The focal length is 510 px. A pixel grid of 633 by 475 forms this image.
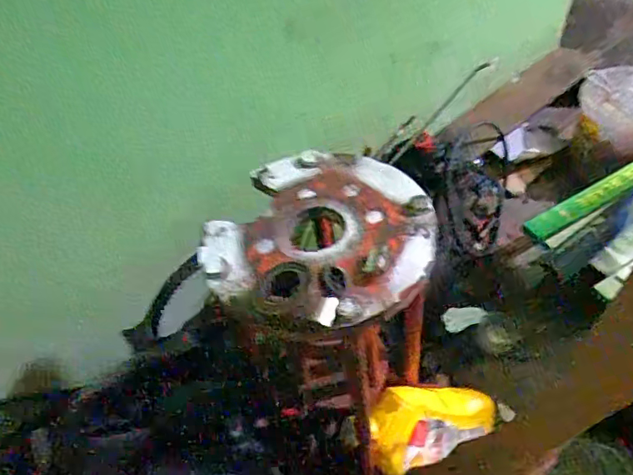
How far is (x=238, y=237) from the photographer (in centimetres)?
45.3

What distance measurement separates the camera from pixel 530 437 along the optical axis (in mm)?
789

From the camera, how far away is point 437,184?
1.013 m

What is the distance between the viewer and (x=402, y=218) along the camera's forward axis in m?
0.444

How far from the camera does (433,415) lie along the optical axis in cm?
66.4

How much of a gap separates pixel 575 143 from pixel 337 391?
83.0 centimetres

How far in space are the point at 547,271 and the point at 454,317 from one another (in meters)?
0.175

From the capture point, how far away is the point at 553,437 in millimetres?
781

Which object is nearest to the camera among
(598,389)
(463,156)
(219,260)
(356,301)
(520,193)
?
(356,301)

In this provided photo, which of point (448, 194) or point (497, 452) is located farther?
point (448, 194)

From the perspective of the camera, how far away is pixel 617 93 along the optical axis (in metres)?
1.074

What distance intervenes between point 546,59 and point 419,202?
3.074ft

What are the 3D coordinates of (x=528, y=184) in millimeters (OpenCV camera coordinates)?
(465, -116, 1118)

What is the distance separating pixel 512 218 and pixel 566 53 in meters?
0.460

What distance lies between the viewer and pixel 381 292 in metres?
0.399

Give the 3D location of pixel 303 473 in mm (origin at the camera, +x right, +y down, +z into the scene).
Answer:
(-16, 288, 622)

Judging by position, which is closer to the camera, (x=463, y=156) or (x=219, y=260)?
(x=219, y=260)

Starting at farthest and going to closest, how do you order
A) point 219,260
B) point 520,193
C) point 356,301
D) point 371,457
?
point 520,193 → point 371,457 → point 219,260 → point 356,301

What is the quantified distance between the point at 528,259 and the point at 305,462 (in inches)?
19.55

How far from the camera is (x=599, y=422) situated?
2.548 ft

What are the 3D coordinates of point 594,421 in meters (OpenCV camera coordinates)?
(0.426, 0.281, 0.780)

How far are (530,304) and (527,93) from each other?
1.898ft

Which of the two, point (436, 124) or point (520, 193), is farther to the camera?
point (520, 193)
